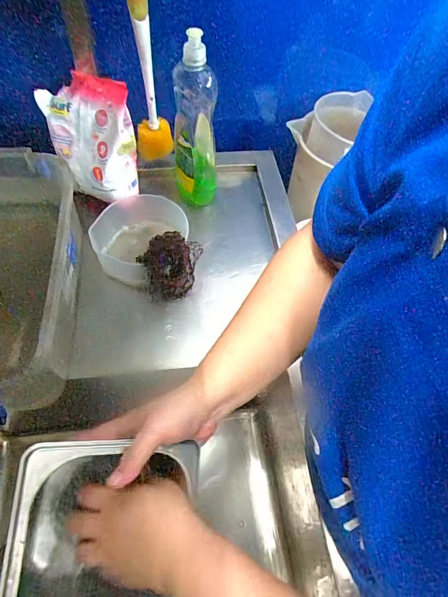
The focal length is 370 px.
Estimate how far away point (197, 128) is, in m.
0.61
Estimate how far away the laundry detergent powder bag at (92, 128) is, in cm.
62.0
